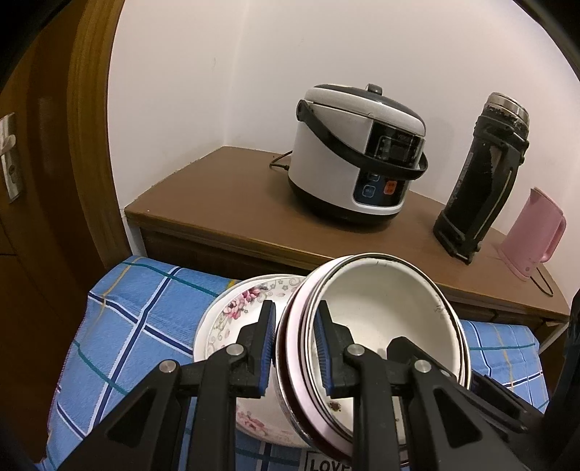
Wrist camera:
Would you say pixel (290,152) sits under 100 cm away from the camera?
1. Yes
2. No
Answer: 1
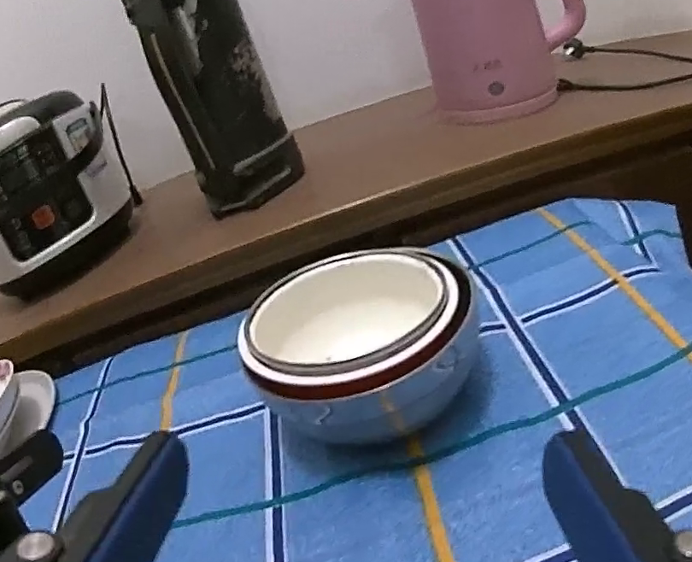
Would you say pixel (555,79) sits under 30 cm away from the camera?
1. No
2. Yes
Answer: 1
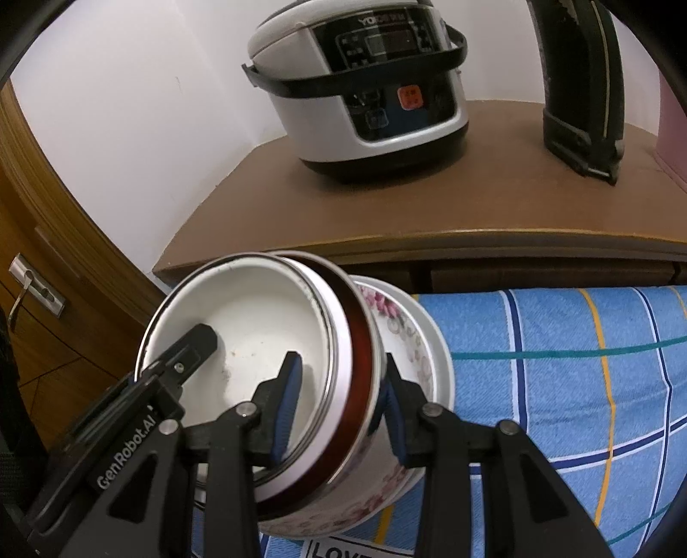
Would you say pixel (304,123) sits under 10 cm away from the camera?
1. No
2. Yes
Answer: 1
